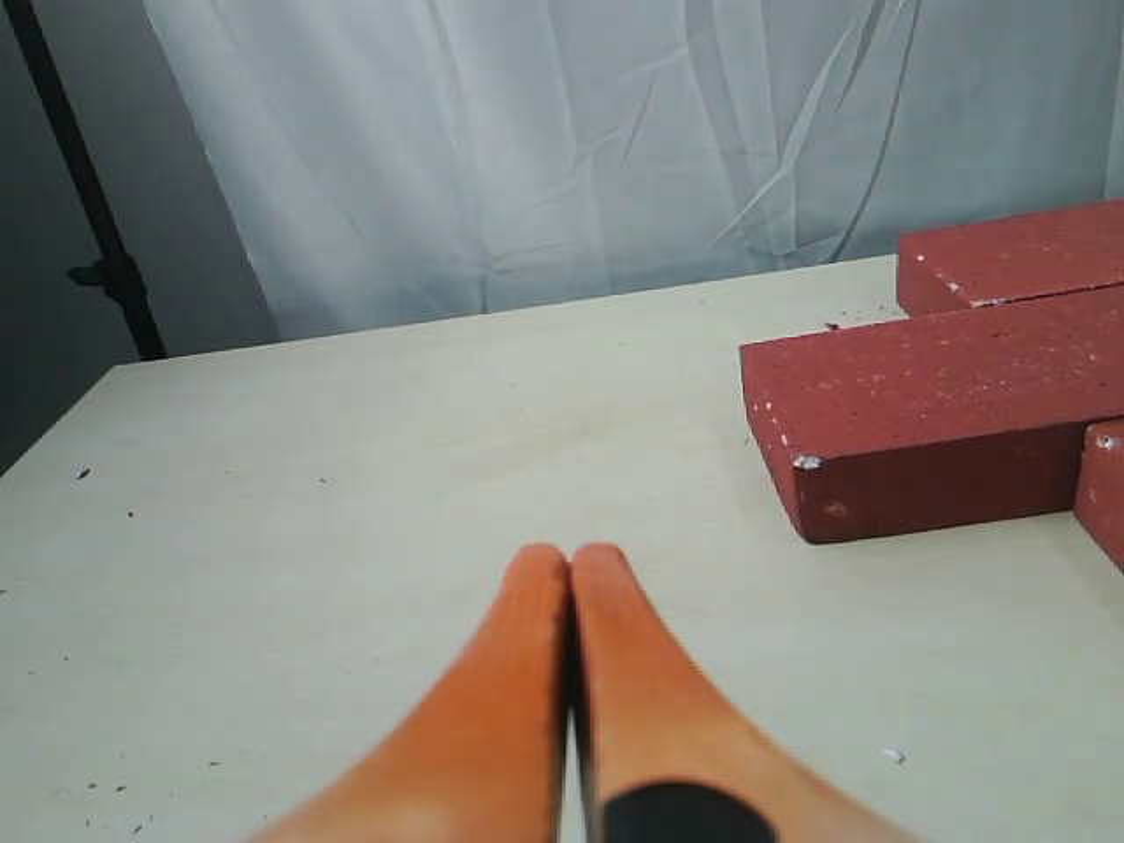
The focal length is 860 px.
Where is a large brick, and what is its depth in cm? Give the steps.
Location: (1102, 464)
Endpoints: (1100, 425), (1100, 545)
Span in pixels = 545 - 425 = 120 px
Real span ≈ 5.2 cm
Distance from the camera = focal length · real span / span in pixels = 860 · 5.2 / 120 = 37.3 cm
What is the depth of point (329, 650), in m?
0.390
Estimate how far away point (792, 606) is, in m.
0.367
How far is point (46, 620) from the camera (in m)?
0.440
